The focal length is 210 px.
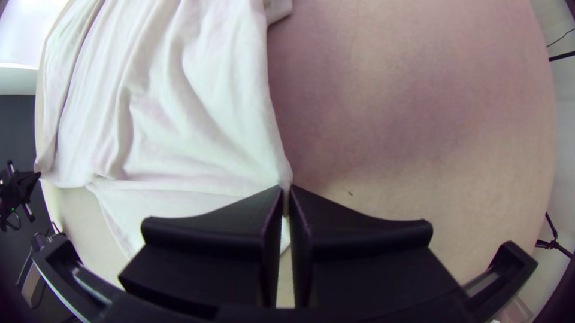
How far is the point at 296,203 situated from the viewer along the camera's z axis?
7.4 cm

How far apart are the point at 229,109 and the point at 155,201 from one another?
104 millimetres

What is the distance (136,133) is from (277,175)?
122 mm

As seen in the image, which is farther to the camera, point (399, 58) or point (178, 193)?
point (178, 193)

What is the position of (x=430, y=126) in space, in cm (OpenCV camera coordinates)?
(9.0, -0.6, 10.6)

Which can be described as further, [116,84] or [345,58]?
[116,84]

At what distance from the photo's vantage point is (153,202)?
139 millimetres

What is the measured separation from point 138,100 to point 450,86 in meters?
0.230

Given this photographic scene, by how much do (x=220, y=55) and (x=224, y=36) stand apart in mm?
13

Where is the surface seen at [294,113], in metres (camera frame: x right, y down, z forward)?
(0.005, -0.014, 0.120)

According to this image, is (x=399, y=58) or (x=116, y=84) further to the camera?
(x=116, y=84)

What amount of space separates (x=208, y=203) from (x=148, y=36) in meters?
0.146

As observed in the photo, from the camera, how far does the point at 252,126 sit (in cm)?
11.0

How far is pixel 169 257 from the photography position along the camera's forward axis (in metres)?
0.034

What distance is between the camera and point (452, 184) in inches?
4.10

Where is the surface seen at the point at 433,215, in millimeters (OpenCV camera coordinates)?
(102, 55, 108)

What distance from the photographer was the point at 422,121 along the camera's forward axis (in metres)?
0.106

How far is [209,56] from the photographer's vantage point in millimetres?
117

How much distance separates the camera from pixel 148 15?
13.5cm

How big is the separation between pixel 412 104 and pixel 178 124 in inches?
5.84

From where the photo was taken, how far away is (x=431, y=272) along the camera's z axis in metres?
0.028
